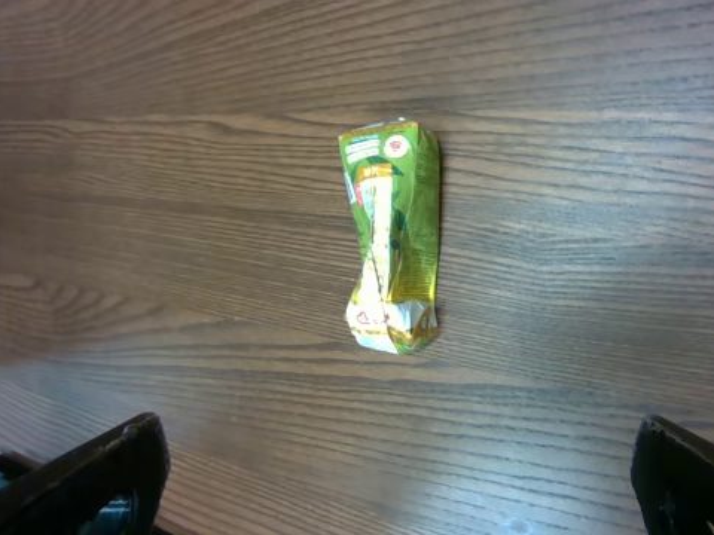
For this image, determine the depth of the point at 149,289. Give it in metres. 0.446
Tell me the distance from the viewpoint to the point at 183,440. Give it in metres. 0.434
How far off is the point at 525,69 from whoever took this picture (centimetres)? 28.2
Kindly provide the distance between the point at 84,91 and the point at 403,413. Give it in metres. 0.422
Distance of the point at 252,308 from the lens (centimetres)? 39.1
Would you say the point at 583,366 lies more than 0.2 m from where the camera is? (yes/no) Yes.
